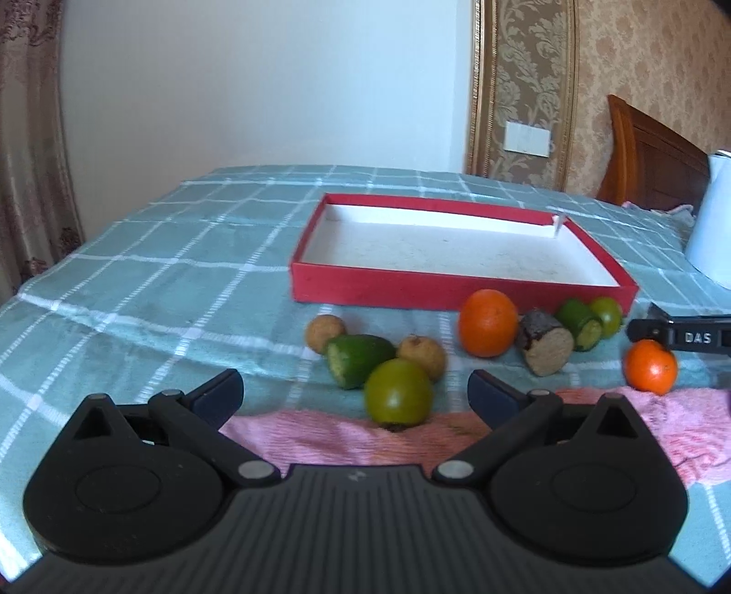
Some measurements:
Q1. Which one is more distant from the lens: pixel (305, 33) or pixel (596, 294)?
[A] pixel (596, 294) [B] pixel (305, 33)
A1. B

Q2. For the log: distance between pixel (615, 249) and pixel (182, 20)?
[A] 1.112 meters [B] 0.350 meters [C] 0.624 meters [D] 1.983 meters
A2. A

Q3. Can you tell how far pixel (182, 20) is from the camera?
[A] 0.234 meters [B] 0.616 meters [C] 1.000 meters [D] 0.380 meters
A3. B

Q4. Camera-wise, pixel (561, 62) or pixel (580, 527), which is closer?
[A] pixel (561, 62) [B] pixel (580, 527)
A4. B

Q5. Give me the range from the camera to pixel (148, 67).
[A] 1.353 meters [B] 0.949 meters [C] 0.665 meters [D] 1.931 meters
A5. C

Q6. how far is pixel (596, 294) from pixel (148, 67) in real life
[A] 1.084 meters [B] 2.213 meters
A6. A

